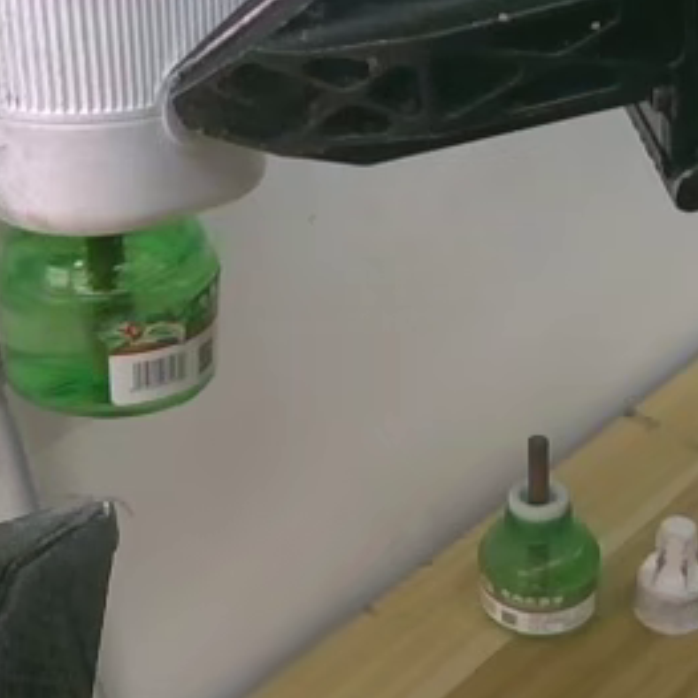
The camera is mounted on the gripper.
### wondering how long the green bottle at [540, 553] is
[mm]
71 mm

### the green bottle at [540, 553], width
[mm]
39 mm

